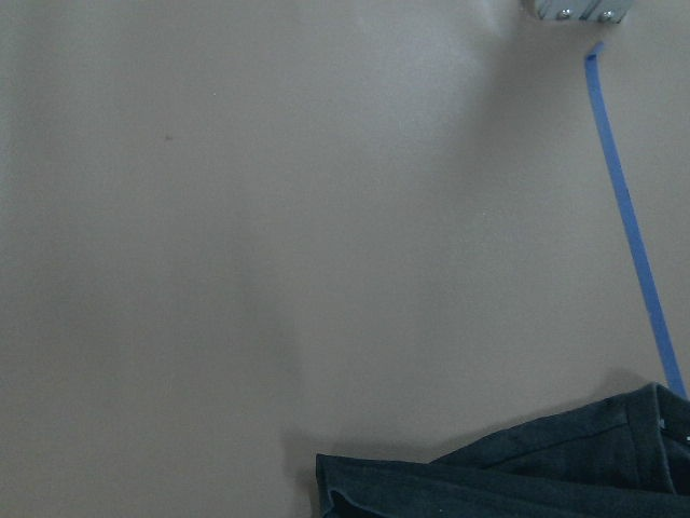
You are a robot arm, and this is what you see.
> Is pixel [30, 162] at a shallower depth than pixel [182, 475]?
No.
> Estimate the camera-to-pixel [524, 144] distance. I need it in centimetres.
About 32.1 centimetres.
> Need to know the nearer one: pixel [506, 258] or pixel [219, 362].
Pixel [219, 362].
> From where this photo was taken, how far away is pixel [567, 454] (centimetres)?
About 25.8 centimetres.
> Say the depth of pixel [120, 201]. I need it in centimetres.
About 27.4 centimetres.
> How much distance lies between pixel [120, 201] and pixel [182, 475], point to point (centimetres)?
About 14.6 centimetres.
